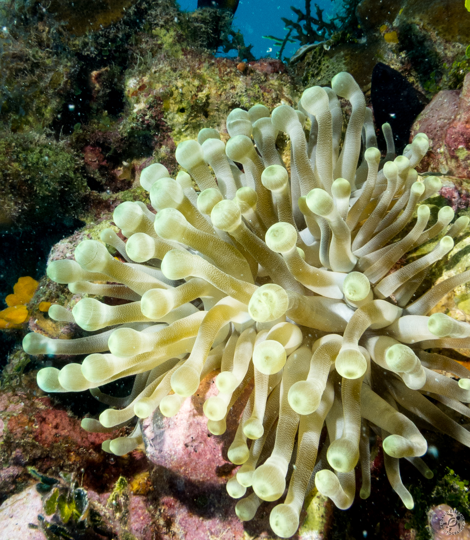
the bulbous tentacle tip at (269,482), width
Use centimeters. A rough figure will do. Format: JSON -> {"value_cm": 2}
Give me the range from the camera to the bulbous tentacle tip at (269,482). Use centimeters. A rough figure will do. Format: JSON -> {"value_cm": 20}
